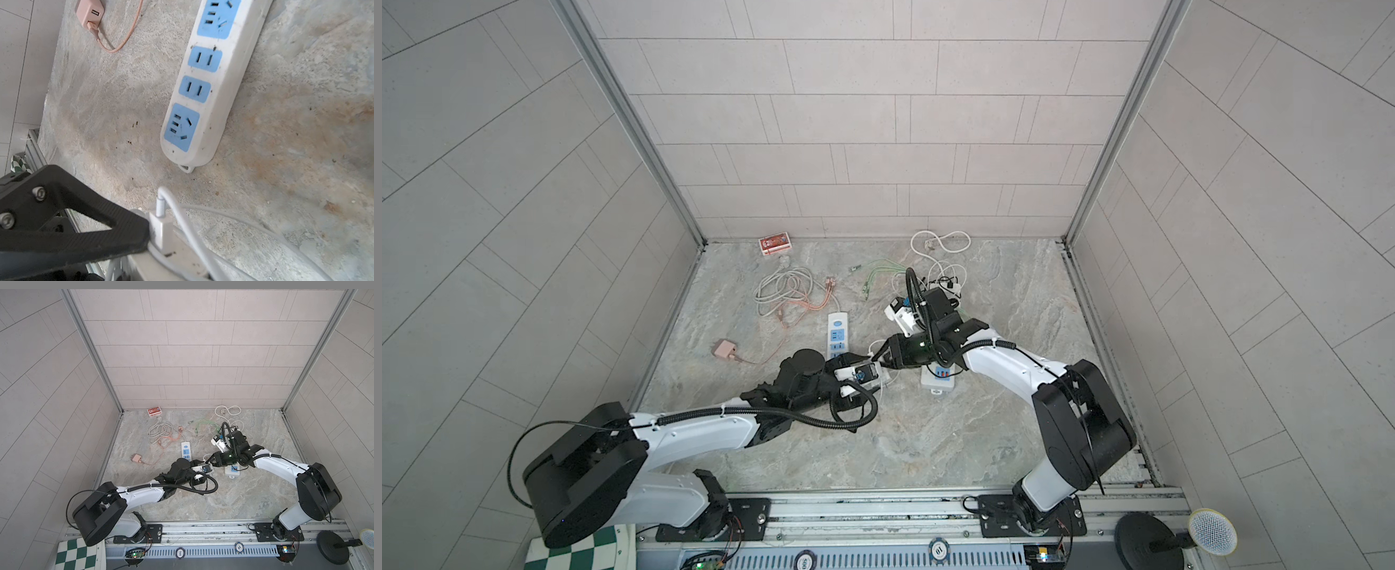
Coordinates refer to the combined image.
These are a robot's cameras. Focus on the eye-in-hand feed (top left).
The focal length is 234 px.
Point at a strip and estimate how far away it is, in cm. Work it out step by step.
Location: (211, 74)
Edge pixels: (192, 31), (252, 54)
Size in the image = √((252 − 192)² + (54 − 31)²) = 64 px
True size ≈ 5.5 cm
Depth = focal length × true size ÷ size in the image = 234 × 5.5 ÷ 64 = 20.1 cm
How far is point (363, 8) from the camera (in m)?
0.146
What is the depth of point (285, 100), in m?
0.177
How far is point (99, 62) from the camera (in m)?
0.382
